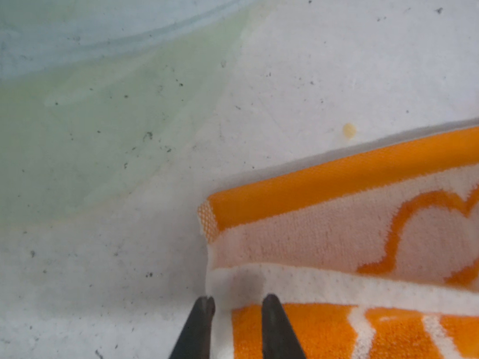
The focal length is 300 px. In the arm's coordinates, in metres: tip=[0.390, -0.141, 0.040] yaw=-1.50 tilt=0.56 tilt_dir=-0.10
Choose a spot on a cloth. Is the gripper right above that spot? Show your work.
Cloth: pixel (461, 259)
Spot straight below the gripper: (229, 289)
Gap right in the picture ~ 0.101 m
Gap up in the picture ~ 0.008 m
Picture right, in the arm's axes = (cos(yaw), sin(yaw)) = (cos(-1.50), sin(-1.50)) = (0.071, -0.997)
Picture up, in the arm's axes = (-sin(yaw), cos(yaw)) = (0.997, 0.071)
Move = gap right * picture right + gap up * picture up = 0.101 * (0.071, -0.997) + 0.008 * (0.997, 0.071) = (0.015, -0.100) m
Target = tip + move = (0.390, -0.141) + (0.015, -0.100) = (0.405, -0.241) m
Length of the move = sqrt(0.015**2 + (-0.100)**2) = 0.101 m
Lined up (within 0.02 m)? 0.101 >= 0.02, so no
